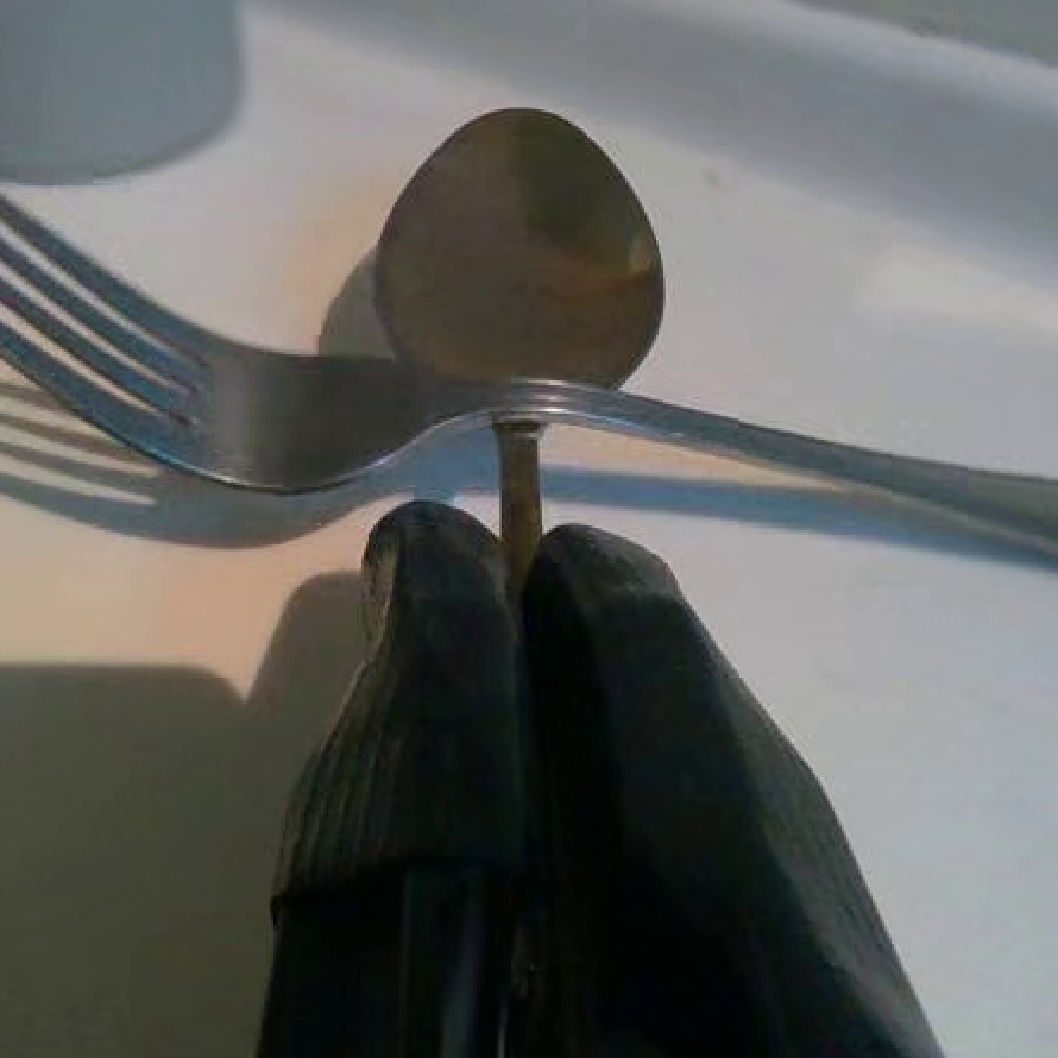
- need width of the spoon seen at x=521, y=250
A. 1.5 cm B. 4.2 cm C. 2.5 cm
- B.
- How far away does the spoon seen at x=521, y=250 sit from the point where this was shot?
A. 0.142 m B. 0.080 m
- A.
